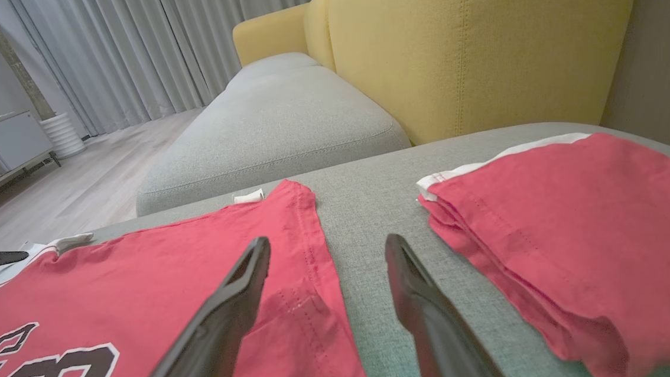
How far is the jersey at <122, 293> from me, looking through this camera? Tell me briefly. Somewhere near 20.0 cm.
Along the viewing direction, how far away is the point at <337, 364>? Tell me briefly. It's about 11.8 cm away.
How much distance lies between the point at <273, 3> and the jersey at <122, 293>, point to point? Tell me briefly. It's about 351.5 cm.
